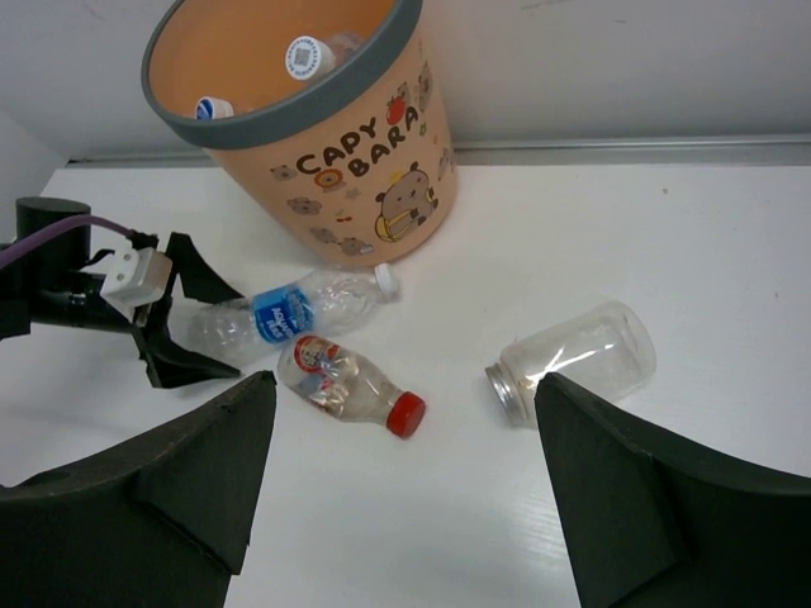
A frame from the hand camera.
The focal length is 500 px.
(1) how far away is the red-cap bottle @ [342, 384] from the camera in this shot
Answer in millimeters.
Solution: 477
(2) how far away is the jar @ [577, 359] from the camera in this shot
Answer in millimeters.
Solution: 394
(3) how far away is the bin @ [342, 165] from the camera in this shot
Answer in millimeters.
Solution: 406
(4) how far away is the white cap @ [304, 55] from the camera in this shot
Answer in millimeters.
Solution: 335
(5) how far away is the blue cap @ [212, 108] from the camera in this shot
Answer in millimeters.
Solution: 442
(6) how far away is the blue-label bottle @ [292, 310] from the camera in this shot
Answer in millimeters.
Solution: 521
